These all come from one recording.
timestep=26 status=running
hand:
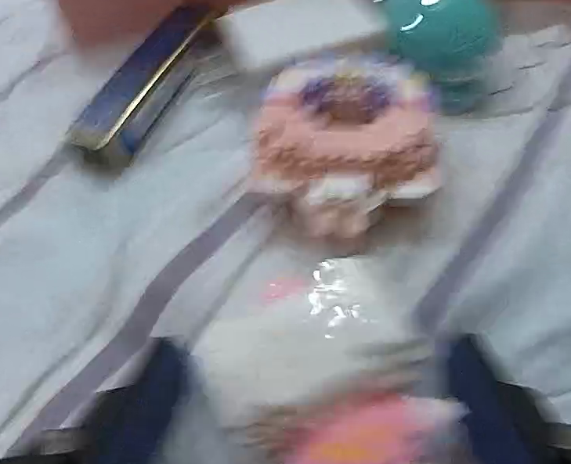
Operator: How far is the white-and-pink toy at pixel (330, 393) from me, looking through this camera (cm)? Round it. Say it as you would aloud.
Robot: Nine centimetres.
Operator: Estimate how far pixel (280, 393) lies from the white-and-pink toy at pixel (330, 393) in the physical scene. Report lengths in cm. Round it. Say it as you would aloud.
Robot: One centimetre.
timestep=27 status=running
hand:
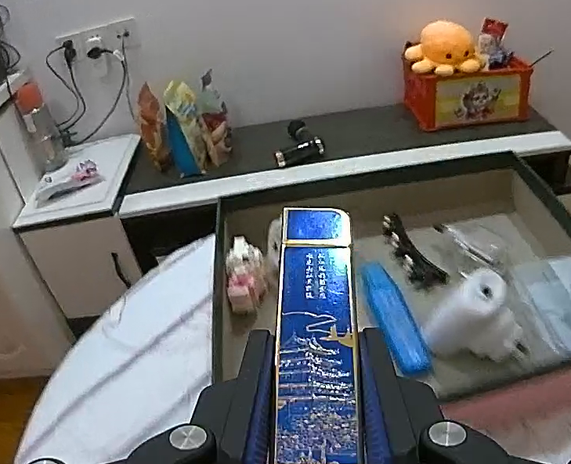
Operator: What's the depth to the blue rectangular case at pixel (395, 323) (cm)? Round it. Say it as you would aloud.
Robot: Thirty-three centimetres.
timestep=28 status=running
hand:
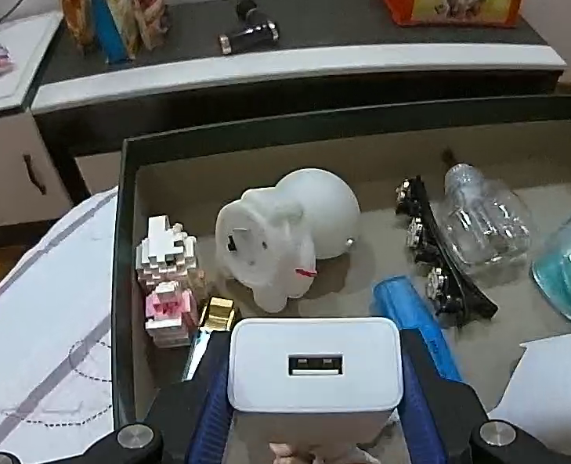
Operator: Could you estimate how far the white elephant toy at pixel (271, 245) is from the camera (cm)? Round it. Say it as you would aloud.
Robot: Nineteen centimetres.
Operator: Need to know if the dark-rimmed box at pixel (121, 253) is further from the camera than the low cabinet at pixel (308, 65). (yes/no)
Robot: No.
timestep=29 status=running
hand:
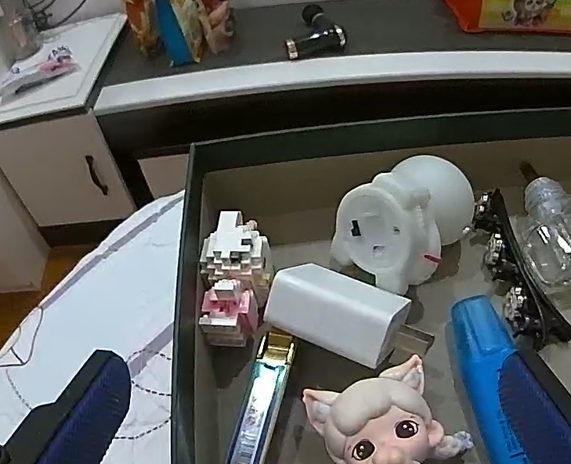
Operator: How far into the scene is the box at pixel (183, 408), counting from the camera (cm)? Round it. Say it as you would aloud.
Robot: Fifteen centimetres.
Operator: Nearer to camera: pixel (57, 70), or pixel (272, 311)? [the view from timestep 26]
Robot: Pixel (272, 311).
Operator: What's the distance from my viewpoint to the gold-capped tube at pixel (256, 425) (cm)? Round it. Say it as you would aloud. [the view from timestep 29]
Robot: Seventeen centimetres.
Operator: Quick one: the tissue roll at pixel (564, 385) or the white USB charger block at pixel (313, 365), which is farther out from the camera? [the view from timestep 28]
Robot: The tissue roll.
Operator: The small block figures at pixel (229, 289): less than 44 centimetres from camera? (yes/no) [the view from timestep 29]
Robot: Yes.
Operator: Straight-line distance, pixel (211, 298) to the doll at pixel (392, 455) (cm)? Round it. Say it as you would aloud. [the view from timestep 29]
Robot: Nine centimetres.
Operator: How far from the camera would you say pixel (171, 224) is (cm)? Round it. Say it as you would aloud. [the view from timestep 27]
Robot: One hundred seventeen centimetres.
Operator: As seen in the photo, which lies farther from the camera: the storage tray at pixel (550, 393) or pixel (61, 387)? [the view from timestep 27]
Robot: Pixel (61, 387).
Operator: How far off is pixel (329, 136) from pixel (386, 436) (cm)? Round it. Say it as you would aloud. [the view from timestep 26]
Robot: Seven centimetres.
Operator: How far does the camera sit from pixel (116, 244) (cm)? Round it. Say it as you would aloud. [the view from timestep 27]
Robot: One hundred sixteen centimetres.
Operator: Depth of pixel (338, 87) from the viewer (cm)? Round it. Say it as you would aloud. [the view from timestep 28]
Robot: Ninety-three centimetres.
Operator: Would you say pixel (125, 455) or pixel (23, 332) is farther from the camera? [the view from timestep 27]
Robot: Pixel (23, 332).
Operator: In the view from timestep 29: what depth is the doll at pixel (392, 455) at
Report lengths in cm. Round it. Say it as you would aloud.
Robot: Fourteen centimetres.
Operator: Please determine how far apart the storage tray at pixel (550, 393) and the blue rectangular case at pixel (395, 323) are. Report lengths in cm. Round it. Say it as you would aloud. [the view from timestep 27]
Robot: Twelve centimetres.
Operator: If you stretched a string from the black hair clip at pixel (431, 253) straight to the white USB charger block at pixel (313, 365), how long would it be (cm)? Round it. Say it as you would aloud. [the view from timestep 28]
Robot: Fifteen centimetres.
